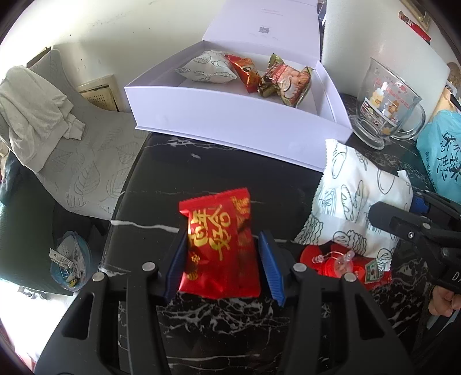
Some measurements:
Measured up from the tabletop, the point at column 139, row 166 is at 0.0cm.
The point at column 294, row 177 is 0.0cm above the tabletop.
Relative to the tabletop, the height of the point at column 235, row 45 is 5.0cm.
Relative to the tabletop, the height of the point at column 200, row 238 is 2.4cm.
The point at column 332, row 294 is 5.4cm above the tabletop.
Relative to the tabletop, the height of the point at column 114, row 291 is 5.4cm.
